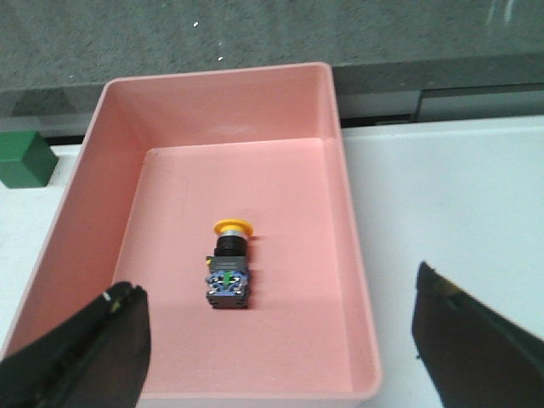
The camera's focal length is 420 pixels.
Q: How much distance separates the camera from the spot at (98, 189) (centimetres)? Leave out the unit.
A: 40
Q: Estimate how far from the lens the spot at (402, 179) is. (Unit: centimetres) Leave out the unit.
A: 46
Q: Report the depth value at the spot at (271, 363). (Unit: centimetres) Leave out the unit.
A: 35
Q: Guess how far the spot at (18, 227) is from the lens. (Unit: centimetres) Leave out the unit.
A: 47
Q: Give an estimate of the distance between the spot at (508, 54) and the spot at (18, 227). (Unit: centimetres) Leave out the unit.
A: 55
